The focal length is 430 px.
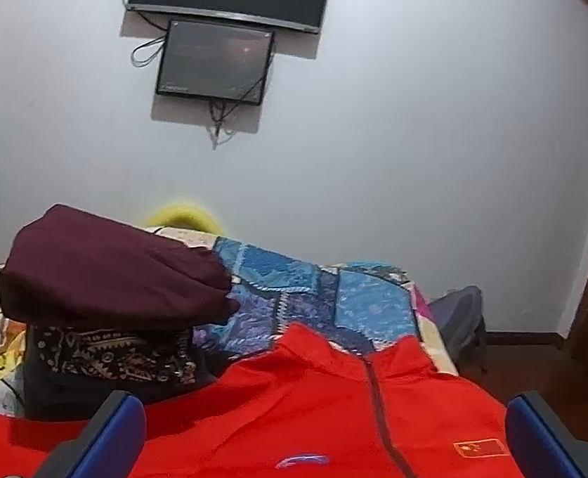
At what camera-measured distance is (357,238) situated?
1721mm

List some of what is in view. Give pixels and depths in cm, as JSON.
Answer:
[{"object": "blue patchwork quilt", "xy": [324, 299], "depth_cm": 89.3}]

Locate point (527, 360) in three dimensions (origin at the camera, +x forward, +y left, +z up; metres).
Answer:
(1.891, -1.174, -0.596)

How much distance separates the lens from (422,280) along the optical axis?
1835mm

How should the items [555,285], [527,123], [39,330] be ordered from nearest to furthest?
1. [39,330]
2. [527,123]
3. [555,285]

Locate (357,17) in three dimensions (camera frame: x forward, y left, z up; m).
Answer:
(1.466, -0.225, 0.840)

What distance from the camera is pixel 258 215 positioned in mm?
1620

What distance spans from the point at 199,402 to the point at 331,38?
4.565 ft

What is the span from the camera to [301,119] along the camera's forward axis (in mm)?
1547

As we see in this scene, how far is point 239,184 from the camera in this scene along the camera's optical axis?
5.163ft

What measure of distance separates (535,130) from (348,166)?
93.3cm

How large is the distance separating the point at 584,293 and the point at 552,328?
293mm

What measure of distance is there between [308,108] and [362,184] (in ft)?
1.196

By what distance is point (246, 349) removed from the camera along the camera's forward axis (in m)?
0.618

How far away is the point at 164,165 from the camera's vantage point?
149.9 cm

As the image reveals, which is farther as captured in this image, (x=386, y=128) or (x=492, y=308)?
(x=492, y=308)

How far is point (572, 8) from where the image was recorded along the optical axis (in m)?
1.586
